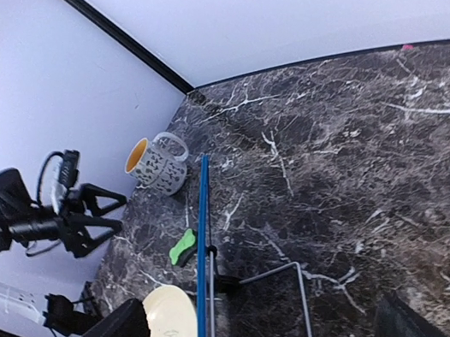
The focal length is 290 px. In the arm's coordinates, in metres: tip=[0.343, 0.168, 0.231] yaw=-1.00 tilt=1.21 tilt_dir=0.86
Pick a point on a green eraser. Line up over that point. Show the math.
Green eraser: at (185, 247)
Where the gripper would land: (401, 334)
Error right in the image ≈ -0.326 m
Error up in the image ≈ 0.179 m
Image right, in the arm's axes = (cos(yaw), sin(yaw)) = (cos(-1.00), sin(-1.00)) = (0.540, -0.841)
Image up, in the arm's axes = (-sin(yaw), cos(yaw)) = (0.841, 0.540)
Move = error right × image right + error up × image up = -0.326 × (0.540, -0.841) + 0.179 × (0.841, 0.540) = (-0.026, 0.371) m
Goal = tip + move = (0.343, 0.168) + (-0.026, 0.371) = (0.317, 0.539) m
Distance to move = √((-0.026)² + 0.371²) = 0.372 m
Lined up before the move (within 0.02 m)? 0.372 ≥ 0.02, so no
